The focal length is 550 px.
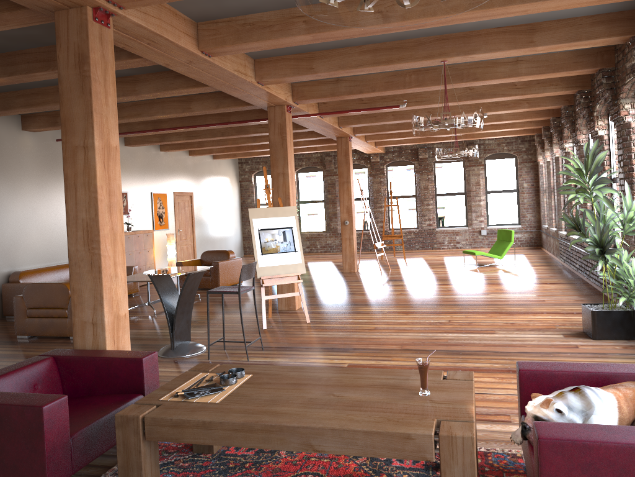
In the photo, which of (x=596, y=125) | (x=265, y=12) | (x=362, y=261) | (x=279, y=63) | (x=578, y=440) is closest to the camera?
(x=578, y=440)

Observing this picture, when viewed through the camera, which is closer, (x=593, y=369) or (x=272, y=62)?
(x=593, y=369)

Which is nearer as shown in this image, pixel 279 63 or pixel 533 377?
pixel 533 377

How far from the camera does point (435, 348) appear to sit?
226 inches

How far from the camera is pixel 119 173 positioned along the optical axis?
4.25 metres

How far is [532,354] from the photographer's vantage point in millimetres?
5327

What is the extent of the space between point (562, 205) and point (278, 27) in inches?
379

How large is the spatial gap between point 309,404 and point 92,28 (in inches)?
121

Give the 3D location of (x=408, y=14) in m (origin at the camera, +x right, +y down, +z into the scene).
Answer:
(0.40, -0.87, 2.42)

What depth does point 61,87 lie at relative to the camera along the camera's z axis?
405 centimetres

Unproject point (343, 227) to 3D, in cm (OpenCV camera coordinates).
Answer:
(59, 32, 1254)

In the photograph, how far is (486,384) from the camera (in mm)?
4544

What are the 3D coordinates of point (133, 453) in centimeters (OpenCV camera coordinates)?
(-92, 120, 275)

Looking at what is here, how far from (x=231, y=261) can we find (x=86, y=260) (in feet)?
23.3

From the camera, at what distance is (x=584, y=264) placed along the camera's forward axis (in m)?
9.82

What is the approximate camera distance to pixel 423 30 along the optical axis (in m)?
5.95

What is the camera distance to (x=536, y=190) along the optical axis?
15.9m

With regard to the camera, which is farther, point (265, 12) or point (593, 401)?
point (265, 12)

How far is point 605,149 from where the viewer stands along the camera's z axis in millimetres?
8280

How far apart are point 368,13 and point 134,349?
17.0 ft

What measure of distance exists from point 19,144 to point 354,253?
7.02 meters

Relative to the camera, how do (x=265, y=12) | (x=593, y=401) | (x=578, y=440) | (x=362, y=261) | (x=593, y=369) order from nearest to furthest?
(x=578, y=440) → (x=593, y=401) → (x=593, y=369) → (x=265, y=12) → (x=362, y=261)

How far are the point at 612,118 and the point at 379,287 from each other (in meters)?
4.72
